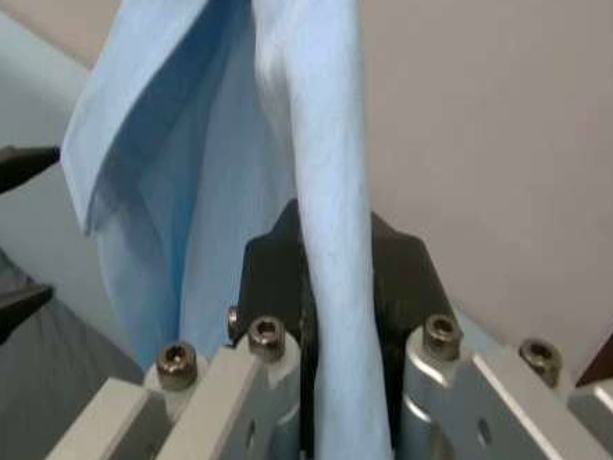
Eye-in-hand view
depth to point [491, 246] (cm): 63.6
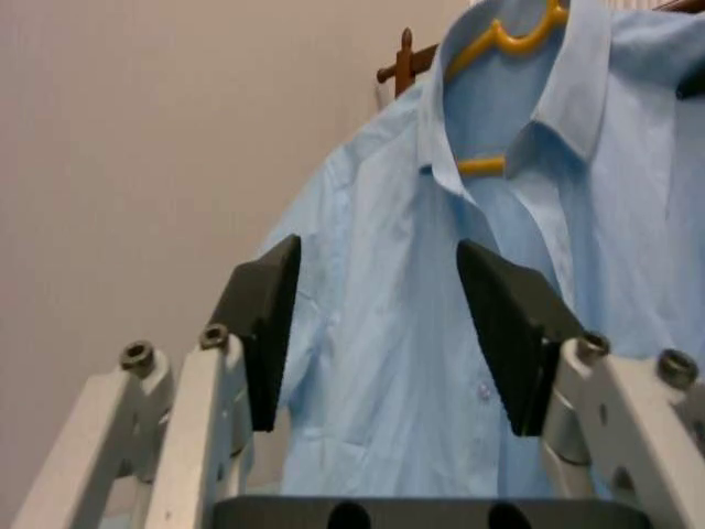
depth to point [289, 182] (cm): 63.4
